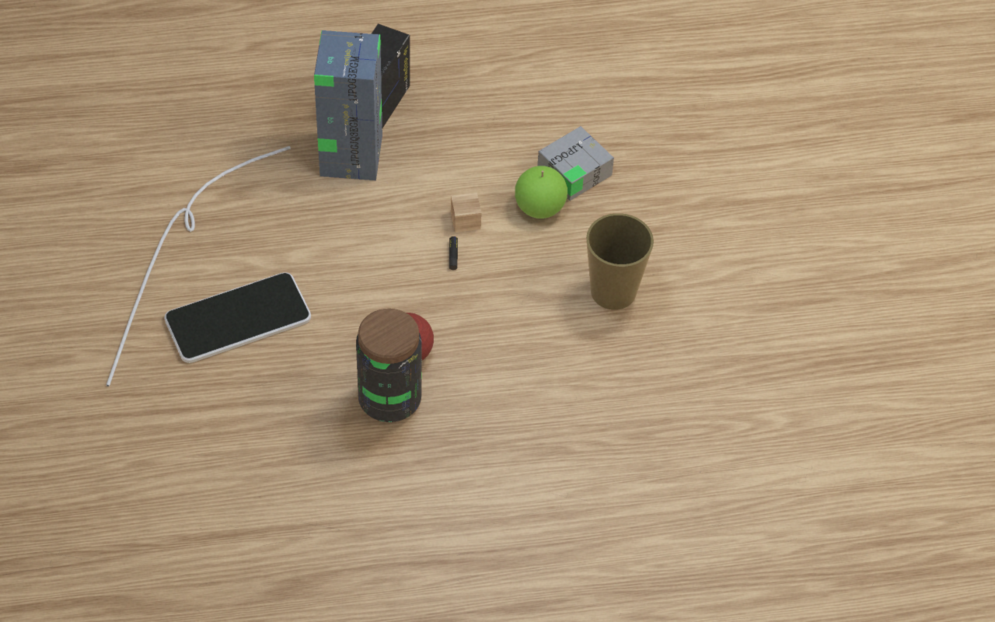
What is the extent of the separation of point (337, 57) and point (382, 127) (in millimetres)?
196

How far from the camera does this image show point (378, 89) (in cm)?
253.2

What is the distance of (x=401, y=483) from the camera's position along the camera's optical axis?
2355 mm

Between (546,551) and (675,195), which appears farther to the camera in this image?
(675,195)

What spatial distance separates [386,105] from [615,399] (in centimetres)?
49.8

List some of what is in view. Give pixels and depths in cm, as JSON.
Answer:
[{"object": "phone", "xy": [237, 317], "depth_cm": 247.1}, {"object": "battery", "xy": [453, 253], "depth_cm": 253.3}]

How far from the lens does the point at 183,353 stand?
2.439 metres

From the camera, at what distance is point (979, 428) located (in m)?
2.421

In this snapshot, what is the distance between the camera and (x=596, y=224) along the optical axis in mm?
2454

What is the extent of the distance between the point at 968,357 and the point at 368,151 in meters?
0.756

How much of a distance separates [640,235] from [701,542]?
14.83 inches

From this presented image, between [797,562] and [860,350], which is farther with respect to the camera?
[860,350]

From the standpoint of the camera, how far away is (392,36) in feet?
8.601

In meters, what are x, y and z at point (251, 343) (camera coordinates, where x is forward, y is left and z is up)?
(2.460, 0.287, -0.038)

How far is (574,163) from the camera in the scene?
2588mm

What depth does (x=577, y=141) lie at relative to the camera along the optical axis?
2.609 meters

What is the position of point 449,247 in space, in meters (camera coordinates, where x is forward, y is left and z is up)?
(2.541, 0.058, 0.076)
